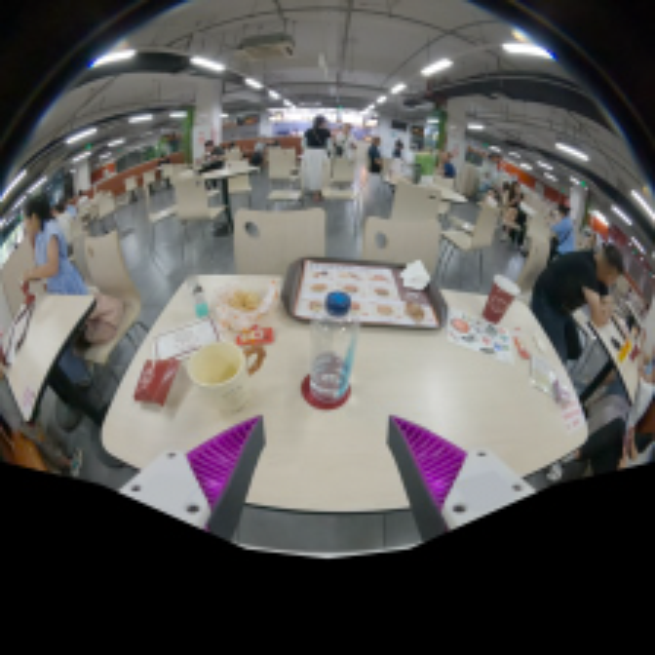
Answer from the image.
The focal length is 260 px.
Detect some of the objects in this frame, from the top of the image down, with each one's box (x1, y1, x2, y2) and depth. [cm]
- beige chair: [228, 161, 251, 208]; 287.4 cm
- beige chair: [173, 175, 225, 234]; 177.7 cm
- beige chair: [389, 181, 442, 222]; 162.8 cm
- beige chair: [234, 208, 325, 275]; 87.9 cm
- beige chair: [442, 208, 497, 287]; 169.2 cm
- beige chair: [363, 216, 442, 275]; 87.7 cm
- beige chair: [518, 237, 550, 304]; 117.4 cm
- brown serving tray: [281, 257, 447, 330]; 69.2 cm
- crumpled white napkin: [401, 260, 430, 289]; 71.8 cm
- red paper cup: [482, 275, 520, 325]; 55.6 cm
- food basket: [213, 281, 281, 333]; 52.1 cm
- small teal bottle: [193, 284, 208, 319]; 54.7 cm
- clear plastic water bottle: [310, 292, 360, 404]; 31.6 cm
- red ketchup packet: [237, 325, 275, 345]; 53.7 cm
- yellow cup: [187, 342, 266, 412]; 41.2 cm
- red ketchup packet: [135, 357, 181, 406]; 38.5 cm

